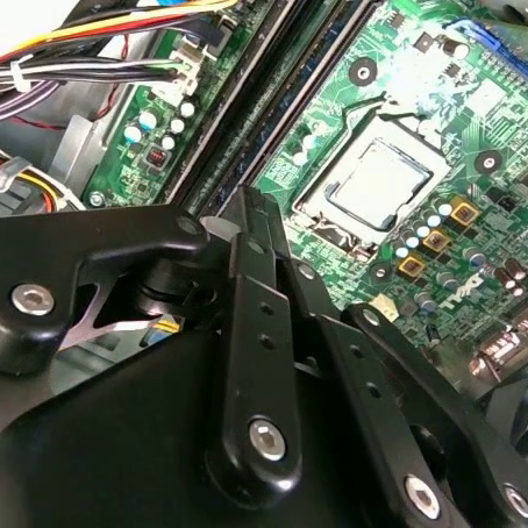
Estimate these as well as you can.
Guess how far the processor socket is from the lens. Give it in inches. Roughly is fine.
8
